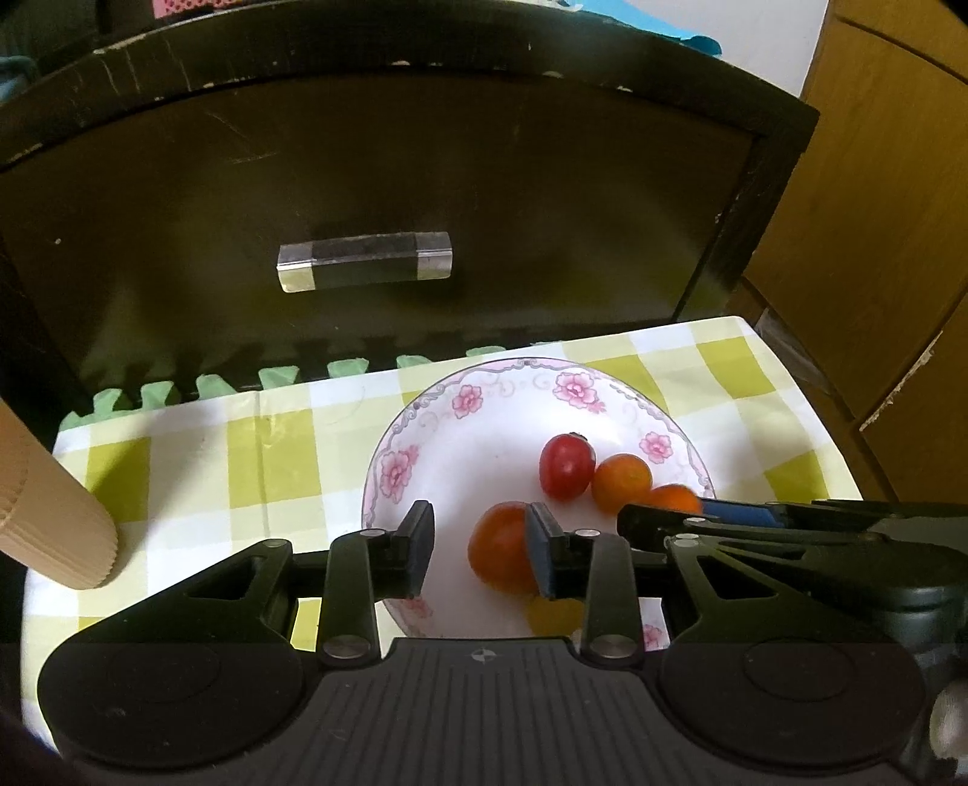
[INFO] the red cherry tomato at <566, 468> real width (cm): 3.0
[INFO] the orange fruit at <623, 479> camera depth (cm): 22.2
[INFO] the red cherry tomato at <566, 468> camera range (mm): 230
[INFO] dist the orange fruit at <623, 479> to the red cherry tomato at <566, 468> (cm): 3.0
